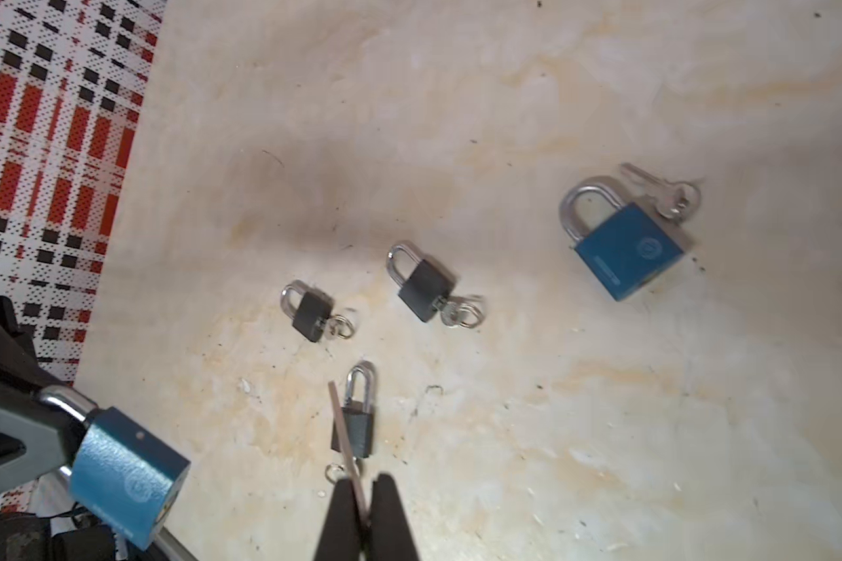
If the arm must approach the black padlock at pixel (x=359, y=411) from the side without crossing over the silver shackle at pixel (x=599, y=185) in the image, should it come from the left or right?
left
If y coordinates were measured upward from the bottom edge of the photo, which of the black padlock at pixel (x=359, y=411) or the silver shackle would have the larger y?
the silver shackle
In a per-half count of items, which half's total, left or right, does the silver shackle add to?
right
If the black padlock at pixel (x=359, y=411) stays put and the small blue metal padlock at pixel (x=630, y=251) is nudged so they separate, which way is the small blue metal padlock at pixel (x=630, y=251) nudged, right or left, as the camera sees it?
right
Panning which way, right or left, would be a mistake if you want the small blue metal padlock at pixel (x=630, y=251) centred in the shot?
left
